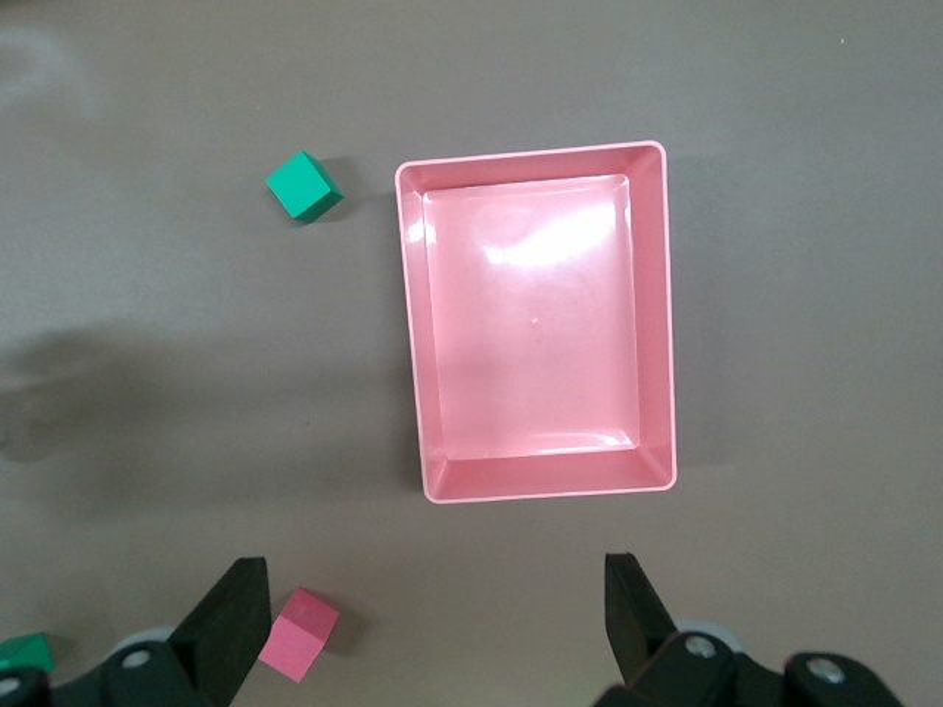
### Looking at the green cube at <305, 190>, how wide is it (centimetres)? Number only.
5.6

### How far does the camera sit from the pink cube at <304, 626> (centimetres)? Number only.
62.9

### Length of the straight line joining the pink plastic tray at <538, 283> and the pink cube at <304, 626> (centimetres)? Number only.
45.9

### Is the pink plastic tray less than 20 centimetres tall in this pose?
Yes

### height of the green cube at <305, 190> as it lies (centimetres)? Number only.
4.7

